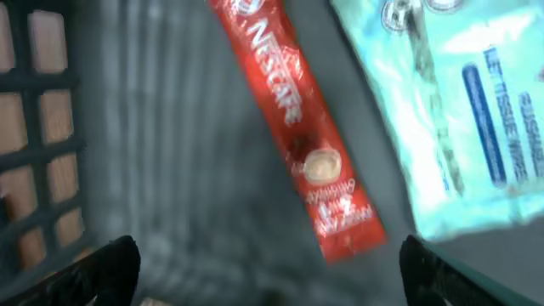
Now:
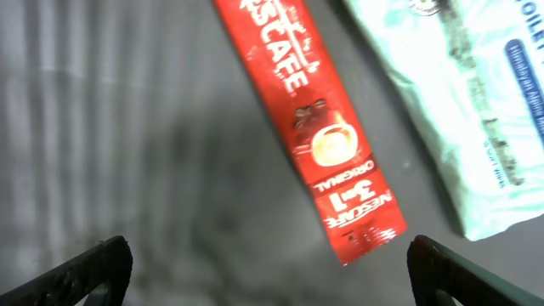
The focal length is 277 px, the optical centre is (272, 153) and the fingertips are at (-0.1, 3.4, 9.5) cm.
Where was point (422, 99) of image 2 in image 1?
[392, 106]
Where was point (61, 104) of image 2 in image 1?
[139, 113]
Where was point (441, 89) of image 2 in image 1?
[408, 97]
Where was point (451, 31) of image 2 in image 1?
[417, 49]
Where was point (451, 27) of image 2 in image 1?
[417, 45]
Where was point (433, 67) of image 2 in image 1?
[401, 77]
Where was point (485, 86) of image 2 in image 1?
[443, 102]
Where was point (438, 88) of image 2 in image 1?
[405, 96]
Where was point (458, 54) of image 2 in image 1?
[421, 70]
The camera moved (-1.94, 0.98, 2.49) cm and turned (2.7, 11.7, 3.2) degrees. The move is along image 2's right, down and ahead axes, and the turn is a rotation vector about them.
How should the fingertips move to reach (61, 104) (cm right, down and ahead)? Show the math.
Match in image 1: (139, 113)
Lens distortion: small
With the camera's turn undone = (139, 113) rotated by (-2.7, -11.7, -3.2) degrees = (60, 132)
Parallax in y = 132 - 104 = 28 px
Pixels from centre = 132 - 153 = -21 px
Depth = (focal length * move down - pixels from centre * move ahead) / parallax = (277 * 0.98 - (-21) * 2.49) / 28 = (271.46 - (-52.29)) / 28 = 323.75 / 28 = 11.6 cm
Right of the camera = (x - centre x) * depth / focal length = (61 - 272) * 11.6 / 277 = -8.8 cm
Down from the camera = (y - centre y) * depth / focal length = (104 - 153) * 11.6 / 277 = -2.1 cm
Offset = (right, down, depth) - fingertips = (-8.8, -2.1, 11.6) - (-0.1, 3.4, 9.5) = (-8.7, -5.5, 2.1) cm
Between the fingers? no
